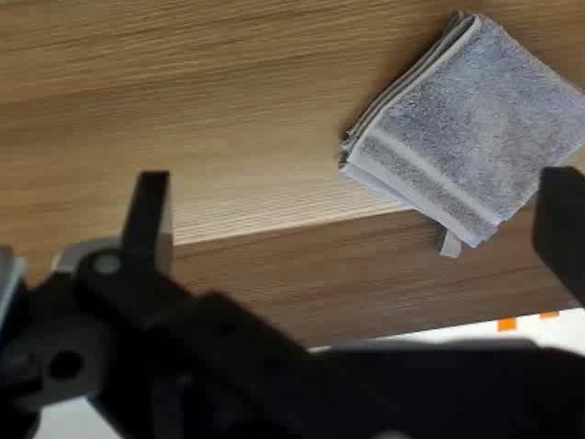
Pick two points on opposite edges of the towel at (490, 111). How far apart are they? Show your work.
Physical size ≈ 17.1 cm
Edge pixels: (403, 203), (539, 60)
Size in pixels = sqrt((539 - 403)^2 + (203 - 60)^2) = 197 px
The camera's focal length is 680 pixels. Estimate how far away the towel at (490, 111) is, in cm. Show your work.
Distance from the camera = focal length * physical size / size in pixels = 680 * 17.1 / 197 = 59.0 cm
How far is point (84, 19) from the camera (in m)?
0.55
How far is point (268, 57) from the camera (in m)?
0.57
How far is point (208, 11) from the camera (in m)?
0.55
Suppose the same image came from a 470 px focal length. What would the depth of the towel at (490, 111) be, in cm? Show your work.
Distance from the camera = focal length * physical size / size in pixels = 470 * 17.1 / 197 = 40.8 cm
